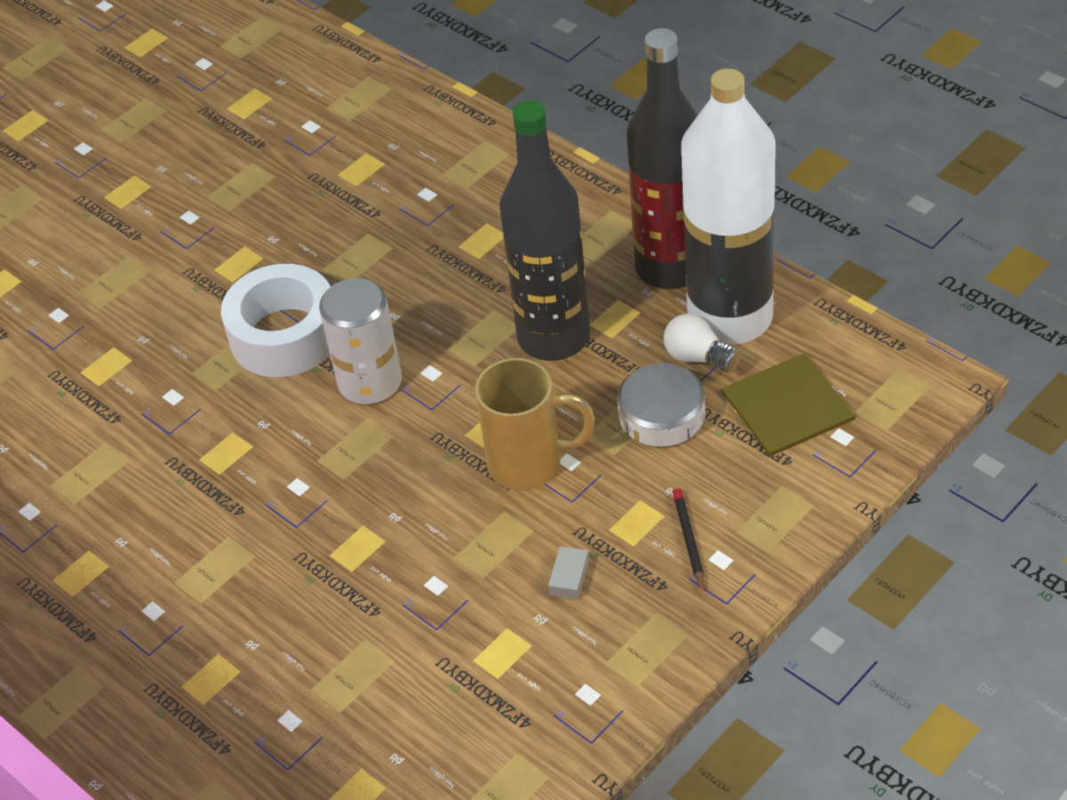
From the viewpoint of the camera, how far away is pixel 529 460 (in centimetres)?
186.8

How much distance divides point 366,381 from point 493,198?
31.9 cm

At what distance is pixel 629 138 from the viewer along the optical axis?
193.8 centimetres

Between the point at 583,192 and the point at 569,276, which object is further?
the point at 583,192

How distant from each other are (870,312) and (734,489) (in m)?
0.268

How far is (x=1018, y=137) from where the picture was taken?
3.167m

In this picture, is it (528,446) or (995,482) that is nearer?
(528,446)

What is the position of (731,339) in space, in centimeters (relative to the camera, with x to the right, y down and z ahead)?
(20.0, -6.2, 199.6)

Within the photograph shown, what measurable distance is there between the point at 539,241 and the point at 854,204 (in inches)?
52.25

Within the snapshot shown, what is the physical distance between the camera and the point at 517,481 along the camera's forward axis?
189.1 centimetres

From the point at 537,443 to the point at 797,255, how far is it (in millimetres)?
1274

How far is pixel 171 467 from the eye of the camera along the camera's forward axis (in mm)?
1957

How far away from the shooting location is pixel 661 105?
1897 mm

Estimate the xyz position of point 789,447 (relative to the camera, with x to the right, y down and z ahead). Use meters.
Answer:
(0.247, 0.046, 1.907)

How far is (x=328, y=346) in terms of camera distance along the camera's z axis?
194.9 centimetres

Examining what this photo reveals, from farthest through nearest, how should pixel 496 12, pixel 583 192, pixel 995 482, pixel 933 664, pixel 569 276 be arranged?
1. pixel 496 12
2. pixel 995 482
3. pixel 933 664
4. pixel 583 192
5. pixel 569 276

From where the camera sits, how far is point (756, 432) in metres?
1.916
